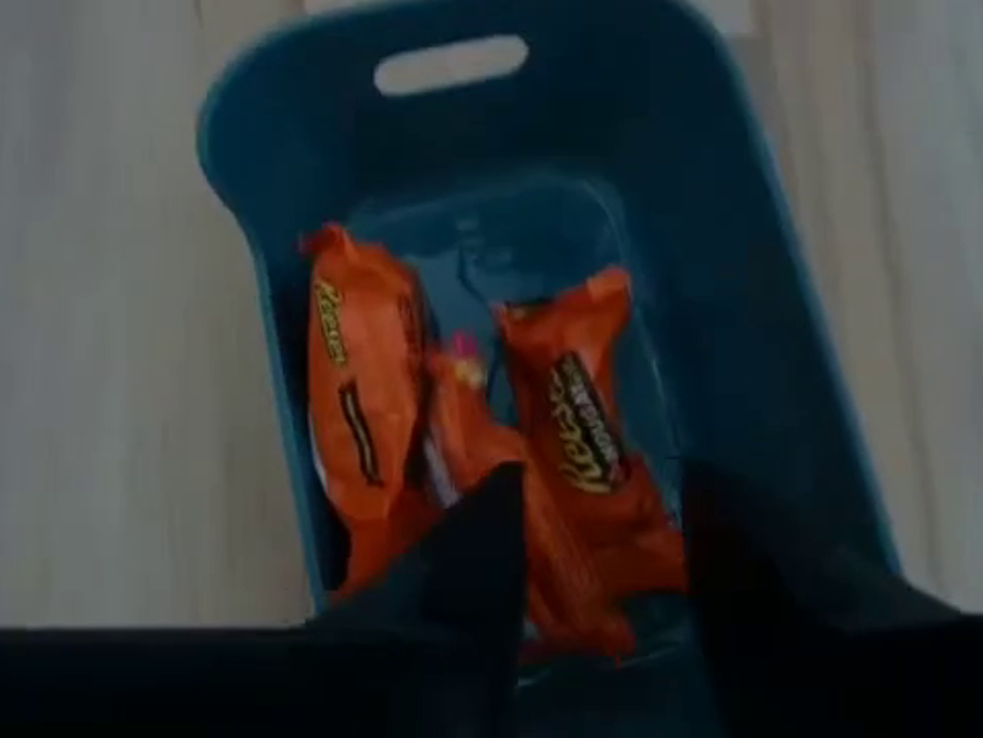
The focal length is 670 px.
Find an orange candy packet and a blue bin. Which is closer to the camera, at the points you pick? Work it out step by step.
Orange candy packet: at (365, 298), depth ≈ 13.2 cm
Blue bin: at (574, 165), depth ≈ 18.1 cm
Compare the depths: 13.2 < 18.1
Answer: orange candy packet
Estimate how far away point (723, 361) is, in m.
0.15
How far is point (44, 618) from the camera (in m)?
0.16
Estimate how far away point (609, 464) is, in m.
0.15
